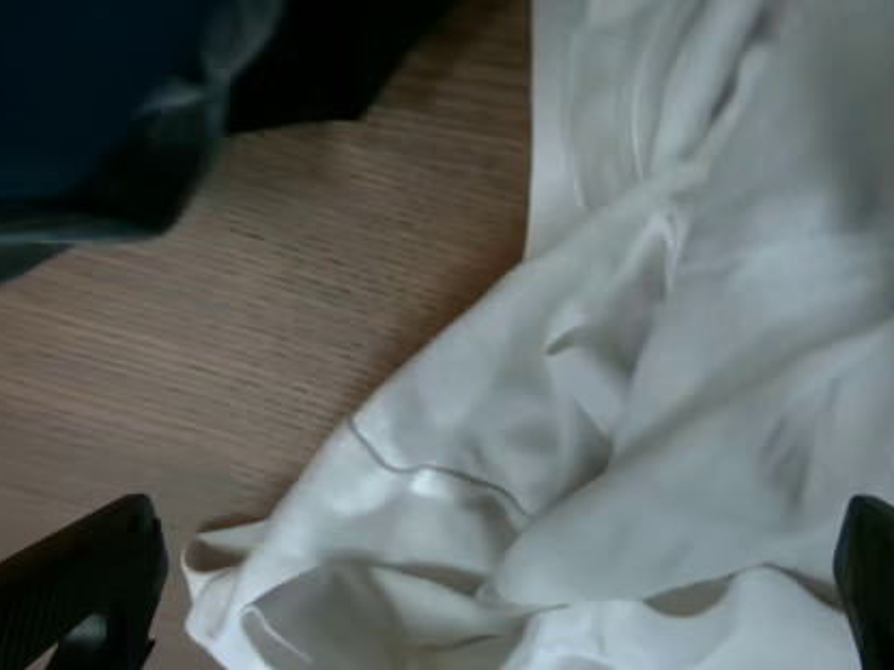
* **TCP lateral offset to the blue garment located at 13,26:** 0.050 m left.
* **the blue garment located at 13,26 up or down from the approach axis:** Up.
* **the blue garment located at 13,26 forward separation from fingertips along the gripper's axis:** 0.006 m.
